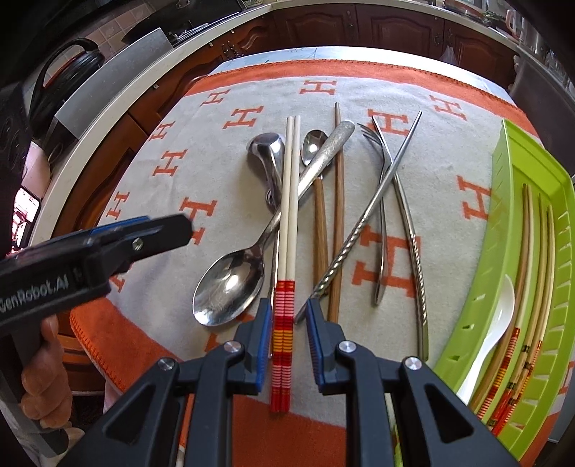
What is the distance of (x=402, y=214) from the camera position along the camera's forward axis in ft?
0.484

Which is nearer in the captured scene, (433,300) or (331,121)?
(433,300)

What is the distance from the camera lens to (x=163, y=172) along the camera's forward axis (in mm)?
240

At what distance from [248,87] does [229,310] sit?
32.7cm

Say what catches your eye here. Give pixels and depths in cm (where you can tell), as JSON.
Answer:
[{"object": "green tray", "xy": [503, 230]}, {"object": "white spoon", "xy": [496, 323]}, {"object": "large metal spoon", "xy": [230, 284], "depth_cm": 14.5}, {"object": "fork", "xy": [383, 201], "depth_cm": 15.6}]

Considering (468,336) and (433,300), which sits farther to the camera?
(433,300)

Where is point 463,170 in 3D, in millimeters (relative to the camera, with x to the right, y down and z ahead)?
(164, -73, 148)

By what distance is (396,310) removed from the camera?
0.127 m

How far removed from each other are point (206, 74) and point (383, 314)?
691 millimetres

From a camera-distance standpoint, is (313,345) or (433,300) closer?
(313,345)

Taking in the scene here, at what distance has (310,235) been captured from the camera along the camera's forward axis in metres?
0.160

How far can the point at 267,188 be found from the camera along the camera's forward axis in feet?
0.609

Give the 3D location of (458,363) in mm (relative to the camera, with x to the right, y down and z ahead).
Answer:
(92, 62, 80)

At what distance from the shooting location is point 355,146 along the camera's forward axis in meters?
0.182

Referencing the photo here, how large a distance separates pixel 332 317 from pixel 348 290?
0.021 meters

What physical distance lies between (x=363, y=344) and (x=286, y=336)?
0.169 ft

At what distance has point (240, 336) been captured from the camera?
91 mm

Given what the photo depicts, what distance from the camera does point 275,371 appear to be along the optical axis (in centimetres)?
11.0
